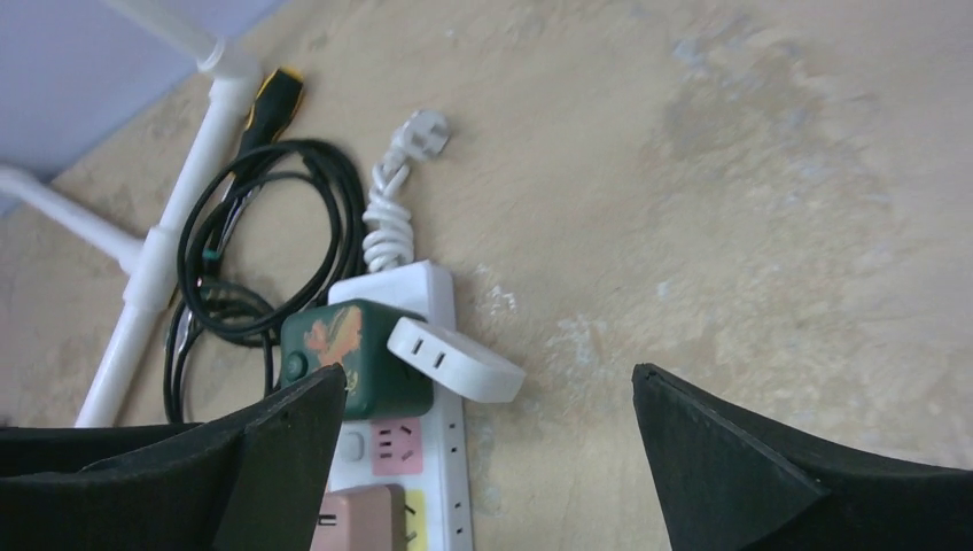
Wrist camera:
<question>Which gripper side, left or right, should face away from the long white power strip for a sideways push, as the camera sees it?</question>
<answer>right</answer>
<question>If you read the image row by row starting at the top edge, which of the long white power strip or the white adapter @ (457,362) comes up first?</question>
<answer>the white adapter</answer>
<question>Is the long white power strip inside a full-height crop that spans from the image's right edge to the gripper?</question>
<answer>no</answer>
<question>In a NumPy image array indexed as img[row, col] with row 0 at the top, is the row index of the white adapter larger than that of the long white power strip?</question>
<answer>no</answer>
